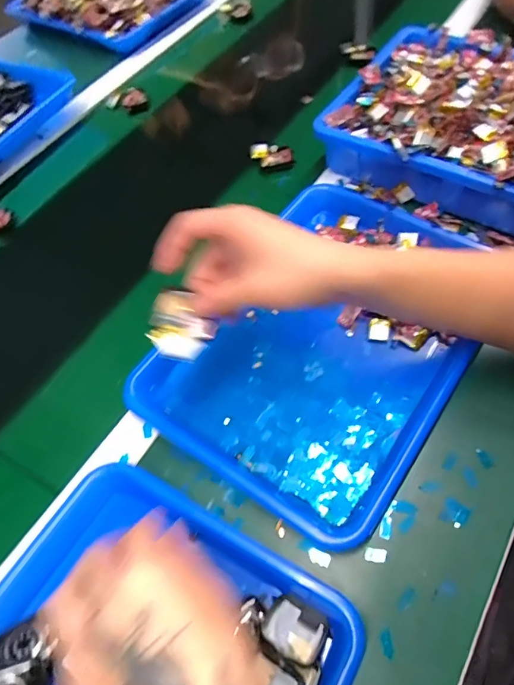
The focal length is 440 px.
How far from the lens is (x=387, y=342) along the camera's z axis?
409 millimetres

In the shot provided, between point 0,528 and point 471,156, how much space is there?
3.331 ft

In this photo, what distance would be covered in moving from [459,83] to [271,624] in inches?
23.88

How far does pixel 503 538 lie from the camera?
307mm

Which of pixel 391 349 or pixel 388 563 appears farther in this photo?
pixel 391 349

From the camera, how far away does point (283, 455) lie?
0.365 m

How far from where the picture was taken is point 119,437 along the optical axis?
1.395 ft

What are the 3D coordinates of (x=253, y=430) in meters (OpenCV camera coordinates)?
(-0.001, 0.080, 0.382)

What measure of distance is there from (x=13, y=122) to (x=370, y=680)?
2.556 feet

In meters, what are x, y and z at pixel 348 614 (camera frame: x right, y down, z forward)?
(0.063, 0.185, 0.277)

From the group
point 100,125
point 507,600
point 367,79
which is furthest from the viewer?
point 100,125

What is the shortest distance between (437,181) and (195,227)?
0.925ft

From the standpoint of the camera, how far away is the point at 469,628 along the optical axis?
0.281m

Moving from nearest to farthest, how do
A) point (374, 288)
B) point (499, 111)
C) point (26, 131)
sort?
point (374, 288) → point (499, 111) → point (26, 131)

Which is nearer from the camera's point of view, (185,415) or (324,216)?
(185,415)

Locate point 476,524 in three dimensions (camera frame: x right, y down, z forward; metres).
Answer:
(0.175, 0.146, 0.317)

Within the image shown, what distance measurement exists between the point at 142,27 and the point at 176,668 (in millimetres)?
879

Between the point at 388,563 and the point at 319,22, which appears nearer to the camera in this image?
the point at 388,563

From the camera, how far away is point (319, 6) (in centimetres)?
118.8

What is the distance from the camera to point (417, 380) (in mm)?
383

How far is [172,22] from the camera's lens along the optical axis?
2.584ft

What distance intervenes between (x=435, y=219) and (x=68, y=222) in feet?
2.406

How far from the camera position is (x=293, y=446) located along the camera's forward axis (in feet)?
1.207
